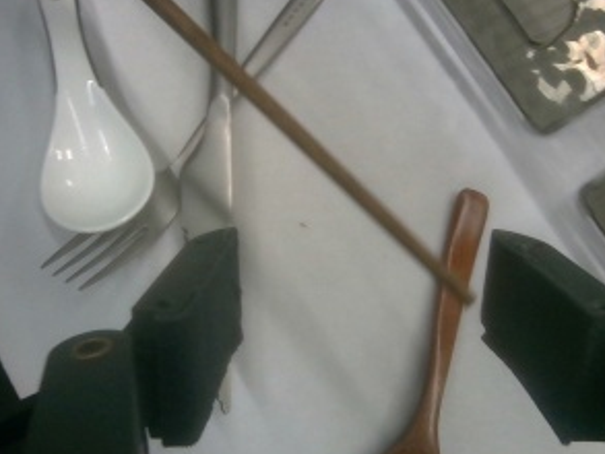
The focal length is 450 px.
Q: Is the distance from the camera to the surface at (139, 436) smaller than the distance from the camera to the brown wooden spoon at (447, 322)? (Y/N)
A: Y
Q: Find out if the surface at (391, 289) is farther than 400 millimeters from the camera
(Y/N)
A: N
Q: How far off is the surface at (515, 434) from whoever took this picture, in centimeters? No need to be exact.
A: 19 centimeters
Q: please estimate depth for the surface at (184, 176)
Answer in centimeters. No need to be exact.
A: 19 centimeters
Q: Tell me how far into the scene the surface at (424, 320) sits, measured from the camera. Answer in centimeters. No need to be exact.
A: 20 centimeters
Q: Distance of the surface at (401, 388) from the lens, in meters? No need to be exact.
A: 0.19 meters
